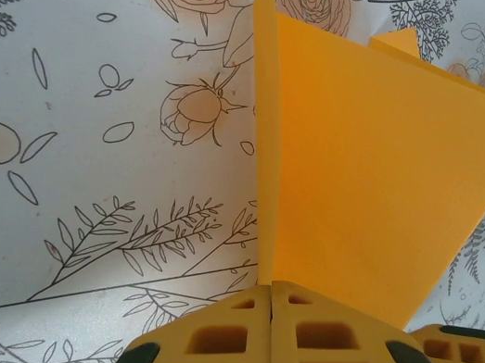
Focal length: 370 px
1. How far ahead of the fingertips, along the gripper's axis, is the orange paper plane seen at (379, 176)? Tell me briefly.
Roughly 3.2 cm ahead of the tips.
2. By how much, and which way, is the orange paper plane seen at (379, 176) off to the side of the gripper? Tell me briefly.
3.4 cm to the right, more or less.
3. What's the tool-frame vertical offset between the gripper's line and the orange paper plane seen at (379, 176)? Tell me briefly.
A correction of 2.0 cm up.
